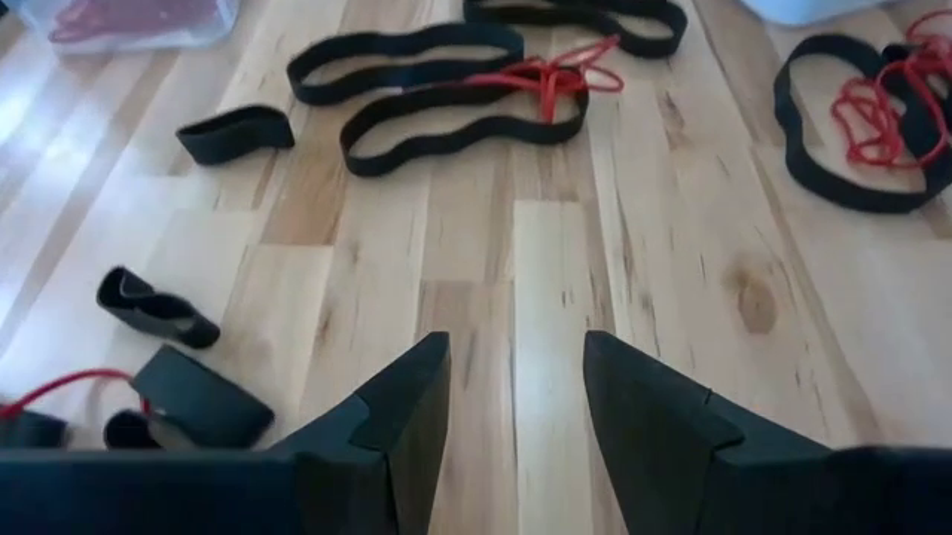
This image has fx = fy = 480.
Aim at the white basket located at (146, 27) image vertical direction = Up
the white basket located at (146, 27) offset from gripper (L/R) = Left 22.7cm
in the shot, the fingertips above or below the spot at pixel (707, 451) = Above
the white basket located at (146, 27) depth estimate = 30.9cm
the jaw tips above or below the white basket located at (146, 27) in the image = Below
